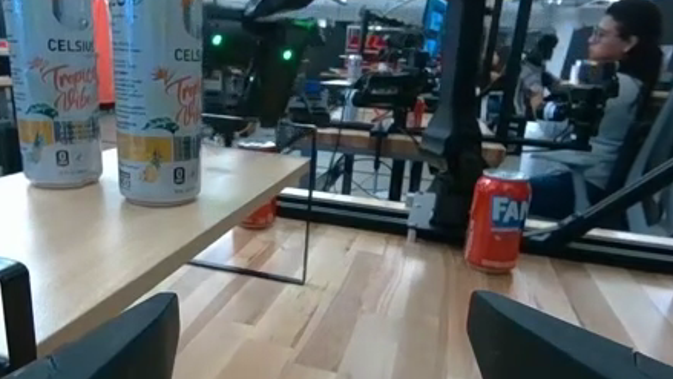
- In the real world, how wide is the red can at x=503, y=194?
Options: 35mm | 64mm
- 64mm
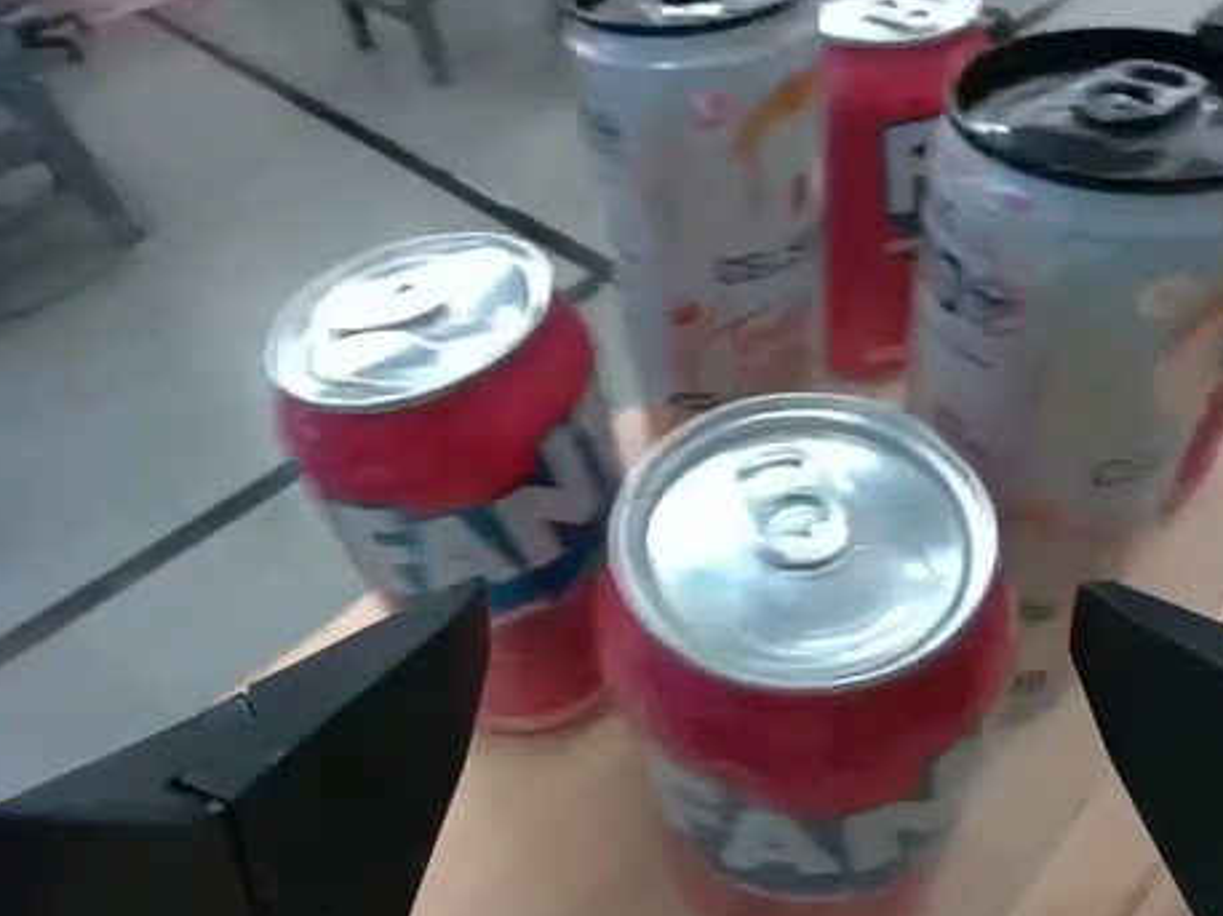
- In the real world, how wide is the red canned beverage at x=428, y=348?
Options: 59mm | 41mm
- 59mm
